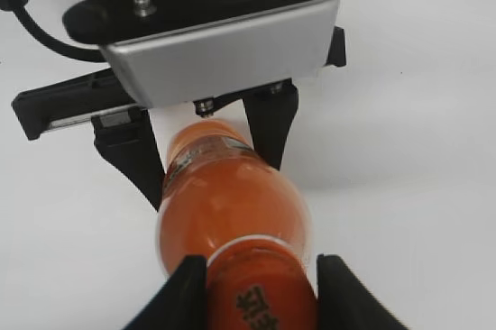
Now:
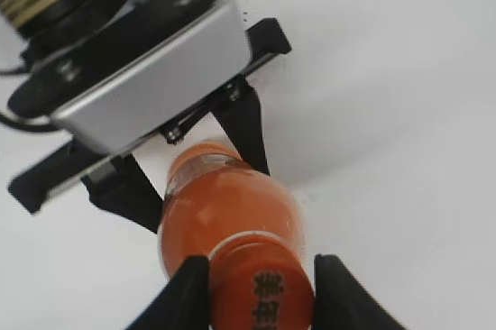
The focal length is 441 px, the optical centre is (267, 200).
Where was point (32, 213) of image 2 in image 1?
[29, 136]
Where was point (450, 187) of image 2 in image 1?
[423, 249]
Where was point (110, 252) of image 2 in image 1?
[80, 198]
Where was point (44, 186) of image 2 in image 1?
[51, 114]
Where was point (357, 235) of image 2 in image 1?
hidden
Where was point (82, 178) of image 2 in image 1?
[92, 118]
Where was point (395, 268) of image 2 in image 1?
hidden
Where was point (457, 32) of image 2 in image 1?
[482, 111]
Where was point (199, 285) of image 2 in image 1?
on the gripper
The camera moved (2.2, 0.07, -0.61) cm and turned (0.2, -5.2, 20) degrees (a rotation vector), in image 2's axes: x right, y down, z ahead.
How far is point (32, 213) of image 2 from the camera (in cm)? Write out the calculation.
In image 1: (29, 136)
Lens distortion: small
Without the rotation = (29, 136) rotated by (-0.2, 5.2, -20) degrees = (71, 215)
Disparity in x = 71 - 32 = 39 px
Pixels from centre = 71 - 267 = -196 px
Depth = (focal length × move right - pixels from centre × move ahead) / disparity = (441 × 2.2 - (-196) × (-0.61)) / 39 = (970.2 - 119.56) / 39 = 850.64 / 39 = 21.8 cm
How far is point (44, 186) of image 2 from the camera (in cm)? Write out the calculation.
In image 1: (51, 114)
Lens distortion: small
Without the rotation = (51, 114) rotated by (-0.2, 5.2, -20) degrees = (83, 188)
Disparity in x = 83 - 44 = 39 px
Pixels from centre = 83 - 267 = -184 px
Depth = (focal length × move right - pixels from centre × move ahead) / disparity = (441 × 2.2 - (-184) × (-0.61)) / 39 = (970.2 - 112.24) / 39 = 857.96 / 39 = 22.0 cm
